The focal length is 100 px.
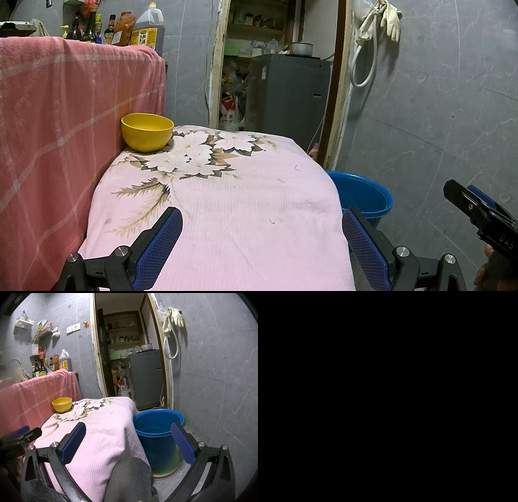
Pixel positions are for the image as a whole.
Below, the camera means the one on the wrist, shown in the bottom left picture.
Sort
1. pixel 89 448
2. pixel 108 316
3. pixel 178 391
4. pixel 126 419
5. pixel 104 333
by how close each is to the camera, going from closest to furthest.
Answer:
1. pixel 89 448
2. pixel 126 419
3. pixel 178 391
4. pixel 104 333
5. pixel 108 316

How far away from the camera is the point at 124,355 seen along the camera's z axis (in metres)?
2.095

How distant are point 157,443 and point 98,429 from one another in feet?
0.784

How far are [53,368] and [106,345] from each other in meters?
1.167

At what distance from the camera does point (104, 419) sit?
1.227 feet

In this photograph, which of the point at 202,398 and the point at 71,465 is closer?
the point at 71,465

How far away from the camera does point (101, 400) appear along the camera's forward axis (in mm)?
552

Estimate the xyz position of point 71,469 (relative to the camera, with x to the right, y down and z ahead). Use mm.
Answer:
(-136, 182, 159)

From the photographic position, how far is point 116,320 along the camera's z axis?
72.78 inches

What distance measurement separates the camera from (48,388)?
45.8 centimetres

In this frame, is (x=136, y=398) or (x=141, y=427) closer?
(x=141, y=427)

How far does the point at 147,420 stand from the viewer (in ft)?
1.908

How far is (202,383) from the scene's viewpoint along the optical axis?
2.000 ft

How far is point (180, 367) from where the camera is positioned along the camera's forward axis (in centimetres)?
89.9

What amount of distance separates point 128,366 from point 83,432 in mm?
1558

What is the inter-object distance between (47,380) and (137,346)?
207.9cm

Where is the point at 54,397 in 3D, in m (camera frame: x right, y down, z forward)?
(-0.477, 0.014, 0.521)
